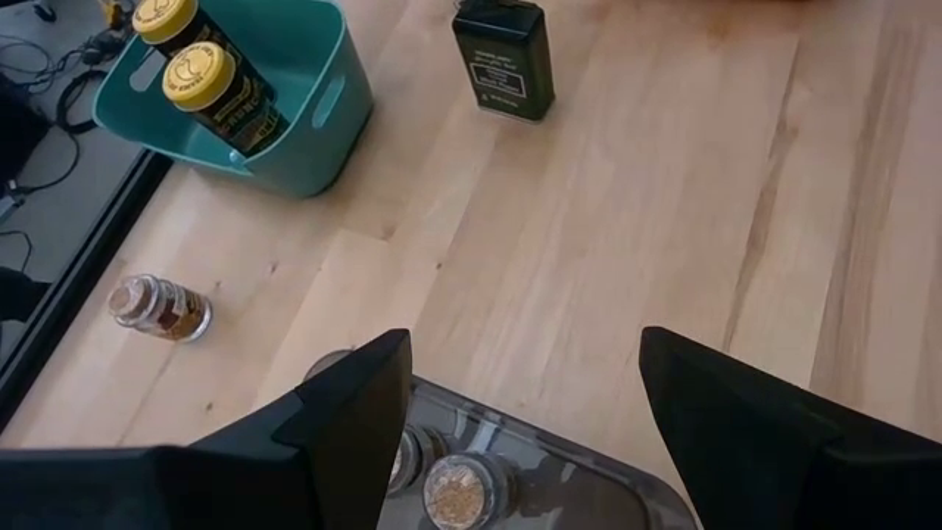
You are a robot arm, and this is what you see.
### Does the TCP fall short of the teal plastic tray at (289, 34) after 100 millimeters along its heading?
Yep.

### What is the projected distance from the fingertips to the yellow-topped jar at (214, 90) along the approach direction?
23.8 centimeters ahead.

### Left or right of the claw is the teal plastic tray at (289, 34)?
Left, judging by the image.

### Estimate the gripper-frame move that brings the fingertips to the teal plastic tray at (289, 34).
You'd move 16.9 centimeters to the left, 10.6 centimeters up and 34.8 centimeters forward.

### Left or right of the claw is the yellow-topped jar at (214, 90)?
For the yellow-topped jar at (214, 90), it's left.

